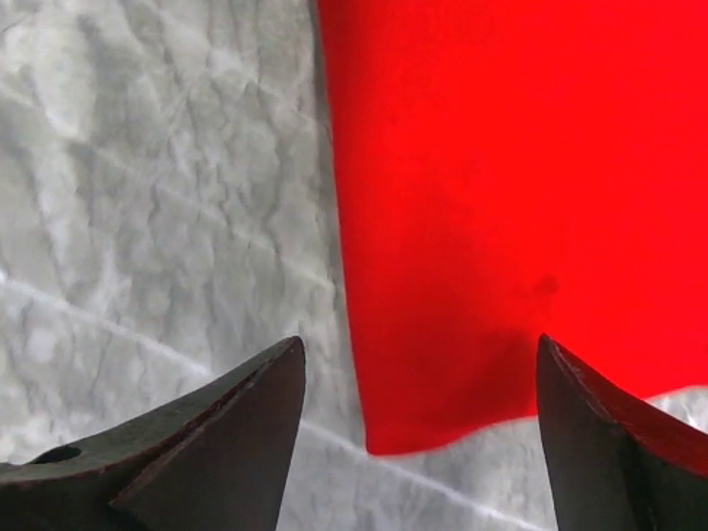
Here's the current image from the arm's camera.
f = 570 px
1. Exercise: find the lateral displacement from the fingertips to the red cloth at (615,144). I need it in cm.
5.3 cm right or so.
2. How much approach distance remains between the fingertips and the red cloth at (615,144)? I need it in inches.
1.8 in from the fingertips.
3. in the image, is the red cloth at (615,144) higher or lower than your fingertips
In the image, the red cloth at (615,144) appears higher than the fingertips.
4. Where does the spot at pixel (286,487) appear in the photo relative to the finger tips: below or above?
The spot at pixel (286,487) appears below the finger tips in the photo.
